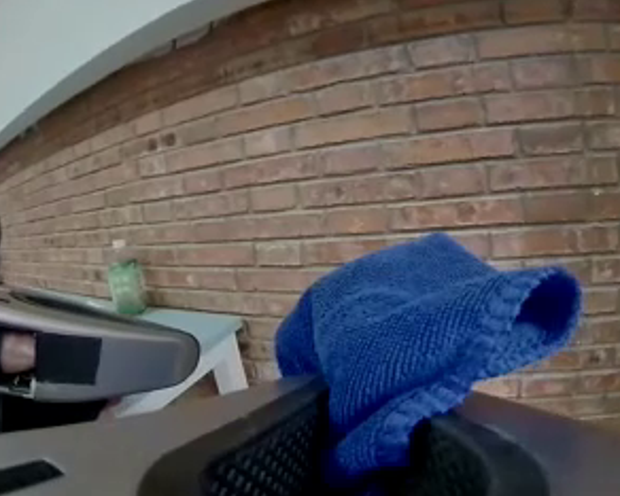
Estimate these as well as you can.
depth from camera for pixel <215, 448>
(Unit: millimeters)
65 mm
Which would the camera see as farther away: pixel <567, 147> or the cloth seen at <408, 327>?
pixel <567, 147>
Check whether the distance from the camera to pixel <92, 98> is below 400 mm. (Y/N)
N
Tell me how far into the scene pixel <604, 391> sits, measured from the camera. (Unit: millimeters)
471 mm
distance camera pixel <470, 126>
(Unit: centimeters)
48 cm
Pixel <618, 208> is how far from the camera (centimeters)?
40 cm
